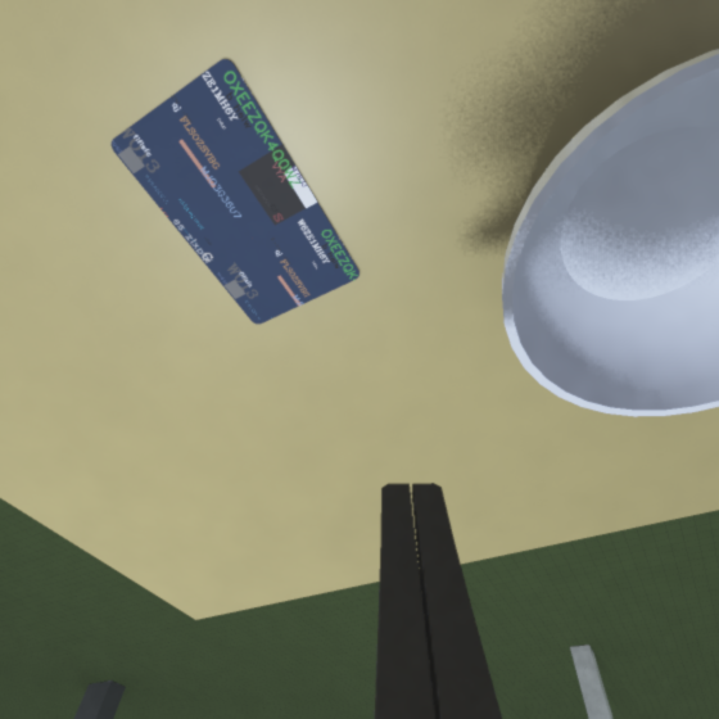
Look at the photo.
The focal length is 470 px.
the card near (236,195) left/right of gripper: left
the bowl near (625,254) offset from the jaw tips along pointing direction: 8.8 cm
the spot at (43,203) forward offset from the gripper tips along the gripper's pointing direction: 10.3 cm
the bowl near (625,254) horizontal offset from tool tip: right 8.5 cm
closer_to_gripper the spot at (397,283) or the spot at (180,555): the spot at (397,283)
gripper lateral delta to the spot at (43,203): left 13.4 cm
